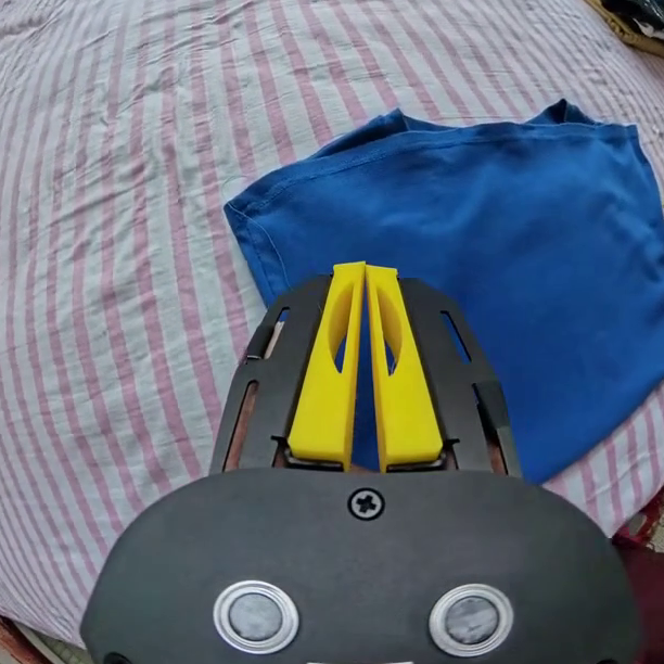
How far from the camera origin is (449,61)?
0.846 feet

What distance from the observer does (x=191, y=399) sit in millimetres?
251

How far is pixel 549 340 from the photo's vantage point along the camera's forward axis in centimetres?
24.9

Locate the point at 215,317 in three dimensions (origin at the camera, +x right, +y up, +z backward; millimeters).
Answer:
(-100, 10, -255)

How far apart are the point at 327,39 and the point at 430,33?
0.473 ft

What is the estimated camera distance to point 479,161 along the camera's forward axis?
0.245 m

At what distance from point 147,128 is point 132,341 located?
0.754 feet

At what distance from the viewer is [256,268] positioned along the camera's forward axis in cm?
23.4

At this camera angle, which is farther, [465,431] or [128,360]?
[128,360]

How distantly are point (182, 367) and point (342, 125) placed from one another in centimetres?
27.1

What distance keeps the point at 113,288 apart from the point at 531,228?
0.410 metres

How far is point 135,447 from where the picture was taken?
250 millimetres

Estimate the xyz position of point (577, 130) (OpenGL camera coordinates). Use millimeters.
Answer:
(319, 243, -251)

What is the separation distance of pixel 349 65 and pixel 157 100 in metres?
0.233

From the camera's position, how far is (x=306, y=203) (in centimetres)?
24.0

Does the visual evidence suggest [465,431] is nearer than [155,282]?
Yes

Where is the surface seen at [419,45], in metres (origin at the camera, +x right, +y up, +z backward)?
(0.106, 0.351, -0.256)

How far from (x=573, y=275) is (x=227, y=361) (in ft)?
1.129

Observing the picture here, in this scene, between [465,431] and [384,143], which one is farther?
[384,143]

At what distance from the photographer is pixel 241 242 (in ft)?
0.776

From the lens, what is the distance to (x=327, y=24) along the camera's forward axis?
0.837 ft
